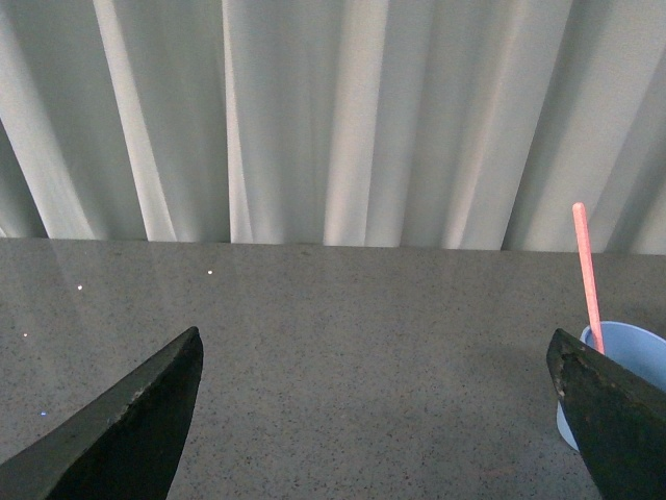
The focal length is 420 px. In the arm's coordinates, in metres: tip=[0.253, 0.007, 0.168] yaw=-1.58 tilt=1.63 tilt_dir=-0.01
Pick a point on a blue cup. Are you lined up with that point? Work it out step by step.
Blue cup: at (635, 348)
Where the gripper would land if it went straight down: below the image
Gap right in the image ≈ 0.256 m
Gap up in the image ≈ 0.198 m
Image right, in the arm's axes = (cos(yaw), sin(yaw)) = (cos(-1.58), sin(-1.58)) = (-0.009, -1.000)
Image up, in the arm's axes = (-sin(yaw), cos(yaw)) = (1.000, -0.009)
Move = gap right × image right + gap up × image up = 0.256 × (-0.009, -1.000) + 0.198 × (1.000, -0.009) = (0.196, -0.258) m
Goal = tip + move = (0.253, 0.007) + (0.196, -0.258) = (0.449, -0.251) m
Length of the move = √(0.196² + (-0.258)²) = 0.324 m
Lined up (within 0.02 m)? 0.324 ≥ 0.02, so no
